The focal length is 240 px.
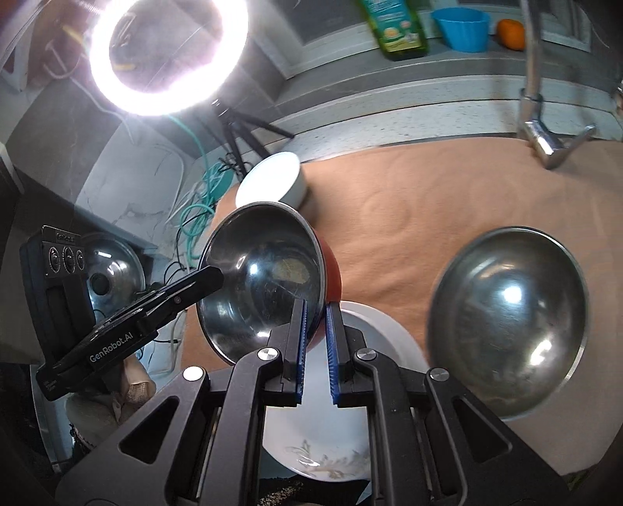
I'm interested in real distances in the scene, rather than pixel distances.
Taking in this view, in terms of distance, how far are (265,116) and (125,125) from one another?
39.8cm

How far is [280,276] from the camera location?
171mm

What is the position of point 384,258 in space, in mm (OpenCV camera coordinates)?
(77, 13, 251)

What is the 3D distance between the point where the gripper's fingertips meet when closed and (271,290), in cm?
5.3

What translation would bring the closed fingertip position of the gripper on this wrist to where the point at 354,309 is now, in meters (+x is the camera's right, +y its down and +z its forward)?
(0.038, 0.024, 0.090)

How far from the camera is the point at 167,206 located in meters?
0.569

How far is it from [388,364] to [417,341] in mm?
158

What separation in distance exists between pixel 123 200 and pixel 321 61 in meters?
0.571

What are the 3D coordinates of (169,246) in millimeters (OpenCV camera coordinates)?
(-387, 2, 568)

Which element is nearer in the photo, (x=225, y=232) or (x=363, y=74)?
(x=225, y=232)

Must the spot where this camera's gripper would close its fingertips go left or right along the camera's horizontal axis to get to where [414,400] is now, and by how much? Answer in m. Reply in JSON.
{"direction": "right", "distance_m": 0.033}

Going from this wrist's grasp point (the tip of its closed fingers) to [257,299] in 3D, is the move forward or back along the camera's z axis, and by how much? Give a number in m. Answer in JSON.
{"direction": "forward", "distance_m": 0.046}

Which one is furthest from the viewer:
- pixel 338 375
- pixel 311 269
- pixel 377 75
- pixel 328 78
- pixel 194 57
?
pixel 328 78

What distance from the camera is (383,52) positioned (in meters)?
0.300

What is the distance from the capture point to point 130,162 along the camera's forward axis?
0.461 meters

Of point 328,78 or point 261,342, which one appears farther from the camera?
point 328,78

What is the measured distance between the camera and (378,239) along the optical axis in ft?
0.864

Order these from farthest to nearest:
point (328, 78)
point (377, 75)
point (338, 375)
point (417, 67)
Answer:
point (328, 78) > point (377, 75) > point (417, 67) > point (338, 375)

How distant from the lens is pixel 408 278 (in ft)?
0.753

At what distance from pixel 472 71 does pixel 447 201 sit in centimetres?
26.3

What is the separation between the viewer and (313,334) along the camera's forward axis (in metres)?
0.114

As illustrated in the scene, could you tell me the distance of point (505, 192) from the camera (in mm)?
199

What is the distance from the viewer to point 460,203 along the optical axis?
0.226 m

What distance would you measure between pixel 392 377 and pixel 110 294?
0.757 meters

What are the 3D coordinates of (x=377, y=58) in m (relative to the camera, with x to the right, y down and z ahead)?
(0.120, -0.346, 0.331)

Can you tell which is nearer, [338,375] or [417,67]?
[338,375]

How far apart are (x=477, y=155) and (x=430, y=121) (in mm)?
135
